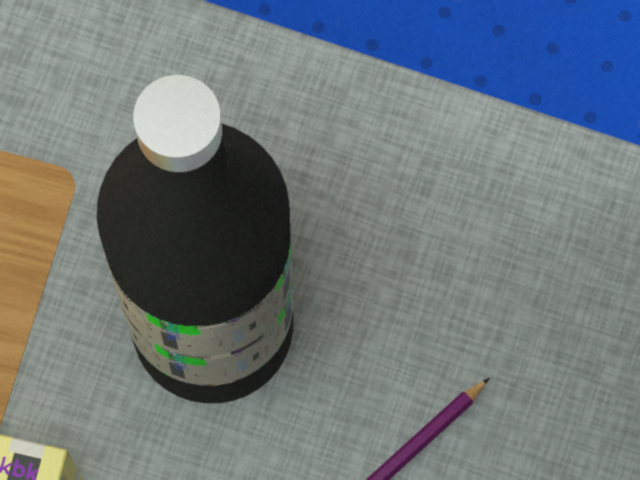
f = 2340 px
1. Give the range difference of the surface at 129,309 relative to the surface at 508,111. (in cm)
about -15.7 cm
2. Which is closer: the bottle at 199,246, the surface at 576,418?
the bottle at 199,246
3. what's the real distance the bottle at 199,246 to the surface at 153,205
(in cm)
about 2.5 cm
